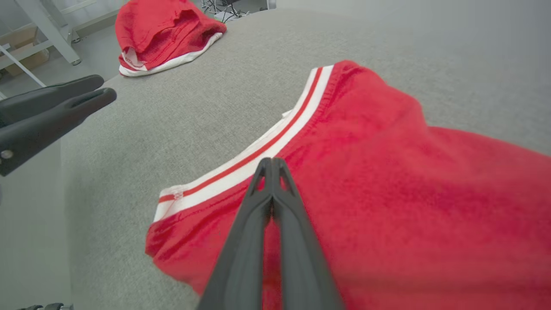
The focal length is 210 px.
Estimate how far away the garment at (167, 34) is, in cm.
33.1
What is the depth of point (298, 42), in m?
0.306
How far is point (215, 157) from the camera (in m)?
0.179
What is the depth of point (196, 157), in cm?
18.4
